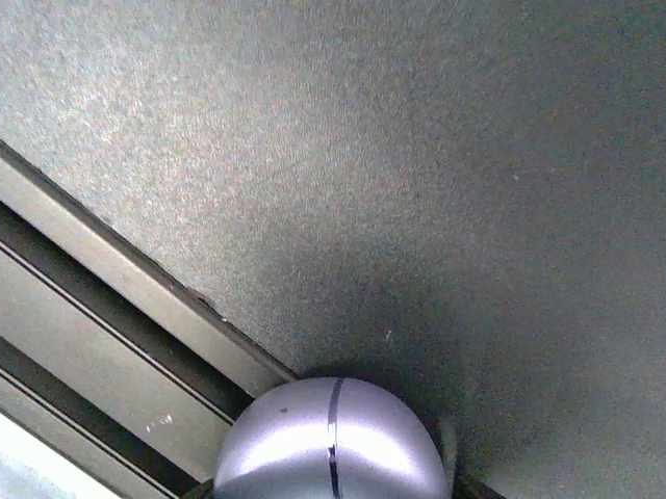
Operator: Tell which is farther away: the spot at 346,427 or the spot at 233,323.
Robot: The spot at 233,323
Operator: Please tell me the depth of the spot at 656,95 as seen from the camera.
Robot: 8.5 centimeters
Operator: How far do you reckon the spot at 656,95 is from the spot at 423,217?
Robot: 4.9 centimeters
Operator: Next, the distance between the spot at 635,200 and the spot at 233,323.
Robot: 8.9 centimeters
Operator: Next, the distance between the spot at 247,329 and the spot at 194,203.
Robot: 3.1 centimeters
